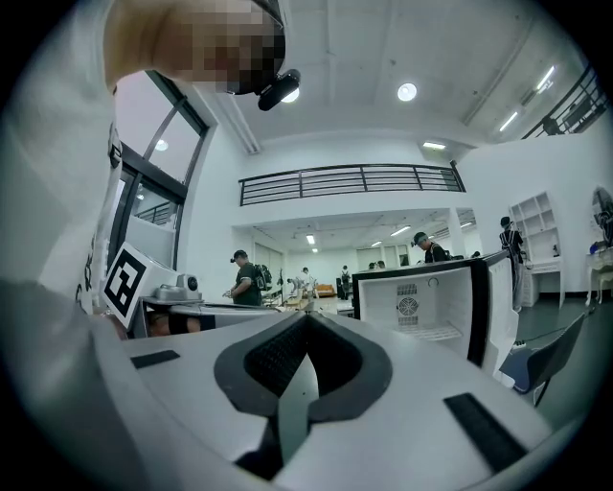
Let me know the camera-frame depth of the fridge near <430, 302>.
1.6ft

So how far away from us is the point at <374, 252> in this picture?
17.1ft

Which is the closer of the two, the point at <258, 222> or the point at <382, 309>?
the point at <382, 309>

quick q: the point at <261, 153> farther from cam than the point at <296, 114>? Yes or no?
yes

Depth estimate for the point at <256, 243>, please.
14.8ft

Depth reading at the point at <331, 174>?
10.7ft

